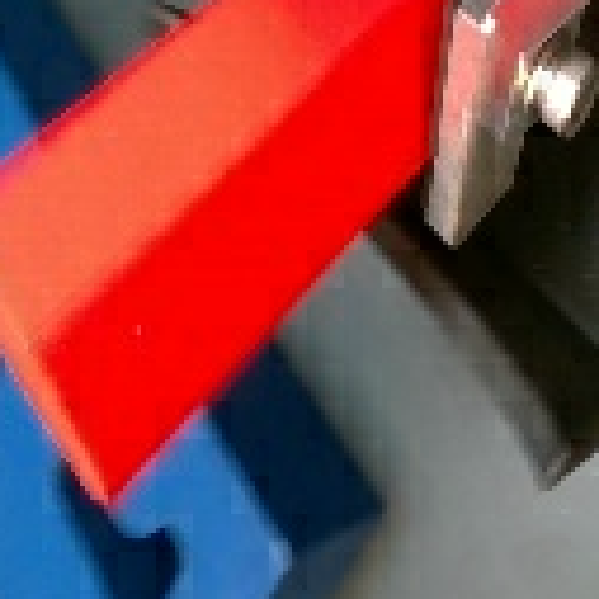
In this image, the depth of point column 44, row 478 is roughly 23.8 centimeters.
The real-world distance between point column 327, row 285 and point column 44, row 478 is approximately 10.0 centimeters.
By my estimate, point column 275, row 238 is 11.6 centimeters from the camera.
The z-distance from the camera to point column 455, row 11 is 11.9 centimeters.
The distance from the camera to point column 257, row 172 is 10.8 centimeters.
Seen from the camera, point column 497, row 40 lies at a depth of 11.3 centimeters.
Point column 360, row 186 appears at a camera distance of 12.7 centimeters.
